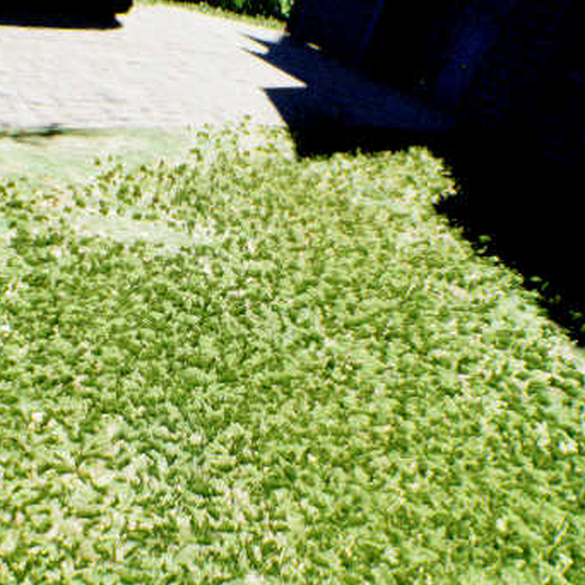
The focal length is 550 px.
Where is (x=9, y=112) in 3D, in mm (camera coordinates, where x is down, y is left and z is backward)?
(-2686, 4199, -7624)

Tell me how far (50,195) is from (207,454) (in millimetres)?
3758

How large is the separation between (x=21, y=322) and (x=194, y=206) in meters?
2.98

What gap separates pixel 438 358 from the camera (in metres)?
5.34

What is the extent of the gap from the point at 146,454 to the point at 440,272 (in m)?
4.51

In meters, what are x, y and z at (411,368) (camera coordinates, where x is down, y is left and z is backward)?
(0.70, -1.03, -5.21)

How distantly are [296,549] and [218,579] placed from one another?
21.8 inches

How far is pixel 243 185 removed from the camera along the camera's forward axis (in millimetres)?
7792

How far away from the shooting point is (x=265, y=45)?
53.8ft

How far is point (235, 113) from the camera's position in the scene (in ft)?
32.8

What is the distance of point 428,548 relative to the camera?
12.3 ft

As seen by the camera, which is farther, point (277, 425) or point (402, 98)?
point (402, 98)

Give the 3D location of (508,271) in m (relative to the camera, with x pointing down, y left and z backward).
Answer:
(-0.24, -2.55, -7.26)

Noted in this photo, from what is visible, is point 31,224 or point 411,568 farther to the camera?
point 31,224

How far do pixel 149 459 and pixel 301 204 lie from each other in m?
4.94

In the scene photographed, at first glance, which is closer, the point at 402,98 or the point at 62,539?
the point at 62,539

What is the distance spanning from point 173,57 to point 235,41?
345 centimetres

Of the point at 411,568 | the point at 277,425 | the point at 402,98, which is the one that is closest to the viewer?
the point at 411,568

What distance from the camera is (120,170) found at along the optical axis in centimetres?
716

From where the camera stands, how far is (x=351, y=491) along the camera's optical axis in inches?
157

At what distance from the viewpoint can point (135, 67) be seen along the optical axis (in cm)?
1099

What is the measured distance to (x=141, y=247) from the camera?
5509 millimetres

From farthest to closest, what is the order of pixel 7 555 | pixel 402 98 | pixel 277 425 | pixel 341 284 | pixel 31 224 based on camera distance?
1. pixel 402 98
2. pixel 341 284
3. pixel 31 224
4. pixel 277 425
5. pixel 7 555
